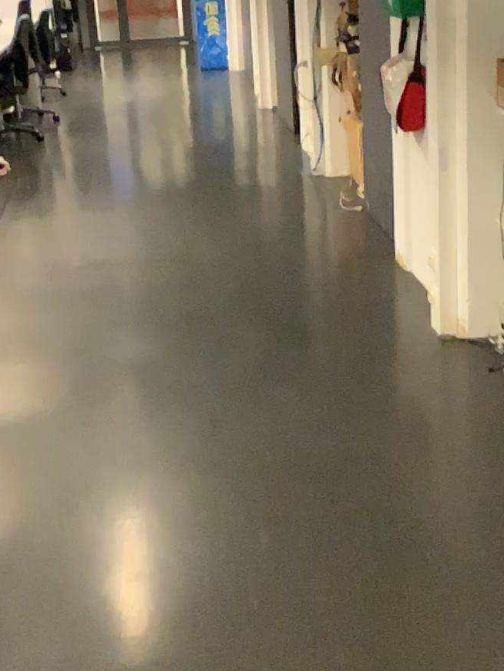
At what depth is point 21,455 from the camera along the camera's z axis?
375 centimetres

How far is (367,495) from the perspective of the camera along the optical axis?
336 centimetres

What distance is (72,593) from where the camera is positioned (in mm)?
2953

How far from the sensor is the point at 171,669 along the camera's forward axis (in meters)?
2.63

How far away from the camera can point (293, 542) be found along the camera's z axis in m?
3.14

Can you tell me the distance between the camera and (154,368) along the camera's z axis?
172 inches

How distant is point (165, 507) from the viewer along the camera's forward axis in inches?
132

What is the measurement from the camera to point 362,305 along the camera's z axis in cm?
486

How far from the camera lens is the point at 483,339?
4358 mm
